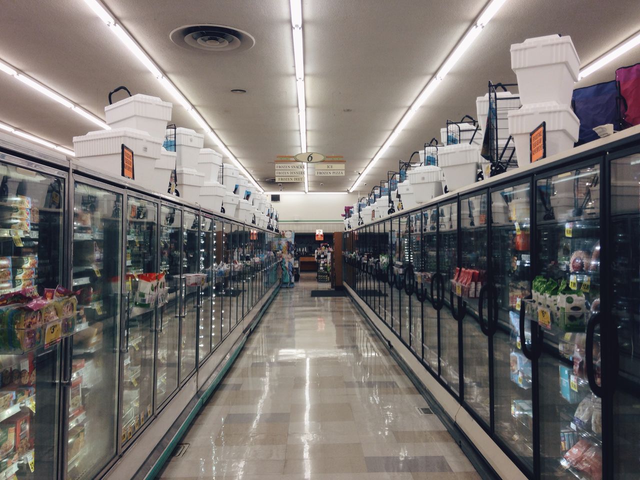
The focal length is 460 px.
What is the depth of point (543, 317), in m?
2.09
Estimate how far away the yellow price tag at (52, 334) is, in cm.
175.4
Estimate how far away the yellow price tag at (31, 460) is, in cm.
197.0
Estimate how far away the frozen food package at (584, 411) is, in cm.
218.2
